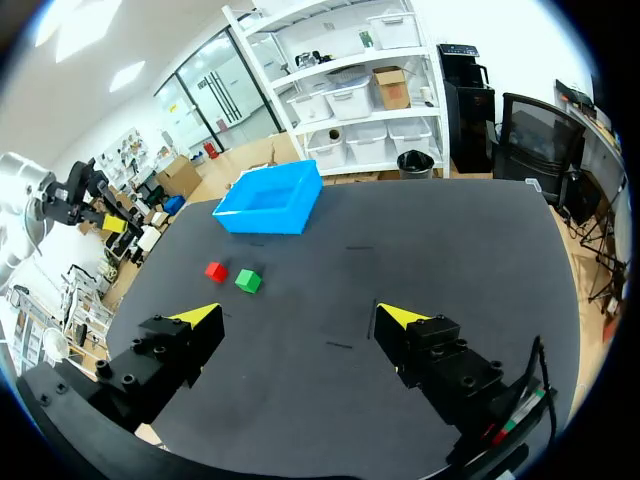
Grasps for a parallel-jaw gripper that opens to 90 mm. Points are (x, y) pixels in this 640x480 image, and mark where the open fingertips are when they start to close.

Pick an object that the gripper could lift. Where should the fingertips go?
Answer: [[205, 280], [233, 268]]

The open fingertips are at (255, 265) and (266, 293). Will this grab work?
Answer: No

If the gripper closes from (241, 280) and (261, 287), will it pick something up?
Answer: Yes

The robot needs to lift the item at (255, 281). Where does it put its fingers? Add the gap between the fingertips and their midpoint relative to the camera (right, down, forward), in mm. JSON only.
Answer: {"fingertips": [[240, 298], [257, 268]], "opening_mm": 66, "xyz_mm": [-108, 91, 370]}

